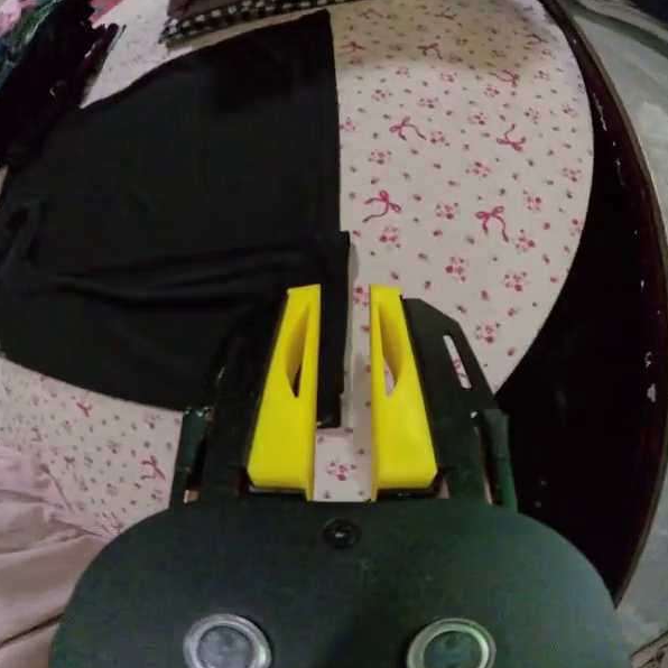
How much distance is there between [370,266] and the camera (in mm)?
267

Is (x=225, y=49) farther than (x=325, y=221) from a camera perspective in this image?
Yes

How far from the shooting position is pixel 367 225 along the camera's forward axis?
0.889 feet

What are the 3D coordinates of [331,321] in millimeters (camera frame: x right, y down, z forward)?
(-2, -11, 262)

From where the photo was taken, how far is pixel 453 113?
26.2cm

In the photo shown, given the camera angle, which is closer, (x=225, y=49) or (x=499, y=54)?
(x=499, y=54)

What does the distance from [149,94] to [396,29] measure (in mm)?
399

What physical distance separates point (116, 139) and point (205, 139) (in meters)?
0.206

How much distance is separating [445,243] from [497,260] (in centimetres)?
4.8

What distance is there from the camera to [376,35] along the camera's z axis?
290 millimetres

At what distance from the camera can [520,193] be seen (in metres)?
0.244

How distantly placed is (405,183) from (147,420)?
35.9 centimetres

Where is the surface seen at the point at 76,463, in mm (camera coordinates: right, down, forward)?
(-341, 187, 320)

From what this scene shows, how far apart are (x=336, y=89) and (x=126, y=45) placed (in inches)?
24.46

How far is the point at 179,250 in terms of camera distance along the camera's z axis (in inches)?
12.16

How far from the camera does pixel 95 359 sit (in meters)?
0.321

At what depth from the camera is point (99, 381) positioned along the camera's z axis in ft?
1.040

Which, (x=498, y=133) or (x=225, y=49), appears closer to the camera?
(x=498, y=133)

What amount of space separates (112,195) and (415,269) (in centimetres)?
41.6

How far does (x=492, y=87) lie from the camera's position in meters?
0.255

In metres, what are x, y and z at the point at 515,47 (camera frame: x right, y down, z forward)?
(0.239, -0.356, 0.251)
